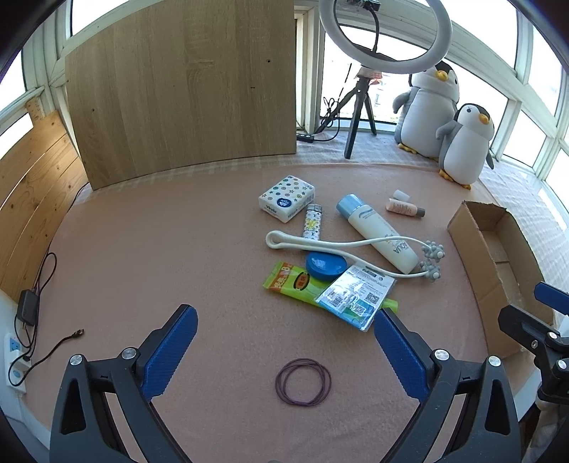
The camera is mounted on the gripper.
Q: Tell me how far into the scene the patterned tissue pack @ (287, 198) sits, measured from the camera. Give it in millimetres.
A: 316 mm, roughly.
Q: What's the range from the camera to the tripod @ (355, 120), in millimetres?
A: The tripod @ (355, 120) sits about 408 mm away.
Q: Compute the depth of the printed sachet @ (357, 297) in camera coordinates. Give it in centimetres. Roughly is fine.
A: The camera is 21 cm from the printed sachet @ (357, 297).
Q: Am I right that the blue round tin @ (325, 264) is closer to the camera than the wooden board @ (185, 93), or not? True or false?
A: True
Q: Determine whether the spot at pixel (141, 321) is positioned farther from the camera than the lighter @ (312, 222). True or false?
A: False
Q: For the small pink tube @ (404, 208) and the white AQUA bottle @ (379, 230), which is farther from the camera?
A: That's the small pink tube.
